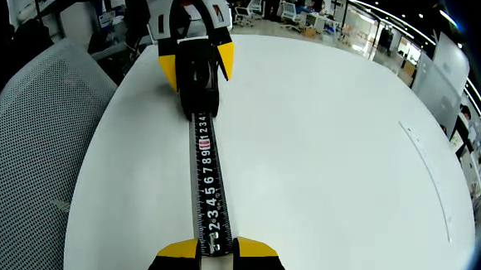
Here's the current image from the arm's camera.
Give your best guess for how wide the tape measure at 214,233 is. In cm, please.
My estimate is 2.3 cm.
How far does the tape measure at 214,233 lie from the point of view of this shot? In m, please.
Looks like 0.118 m.
